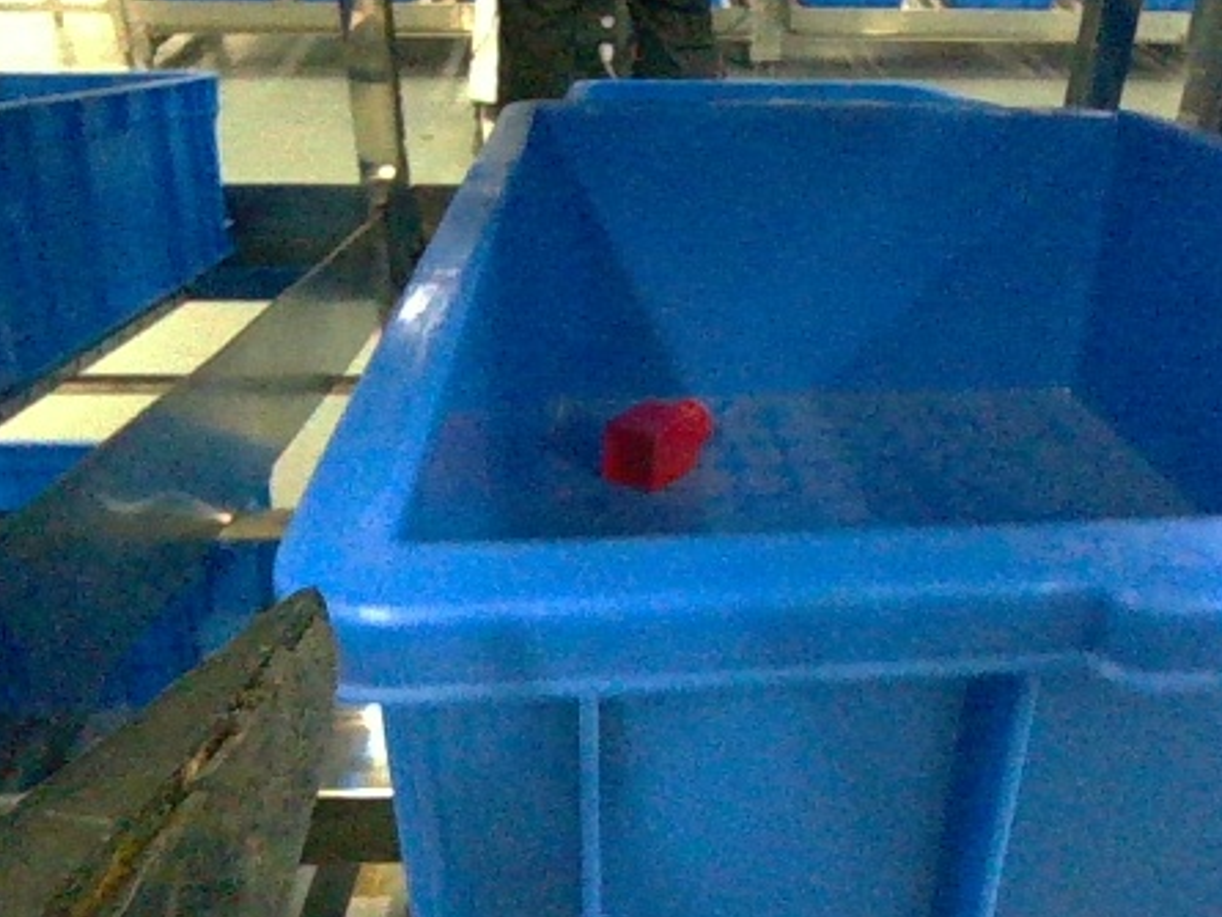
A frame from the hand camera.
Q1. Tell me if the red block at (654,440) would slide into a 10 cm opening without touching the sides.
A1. Yes

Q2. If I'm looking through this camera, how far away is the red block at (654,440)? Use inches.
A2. 21.1

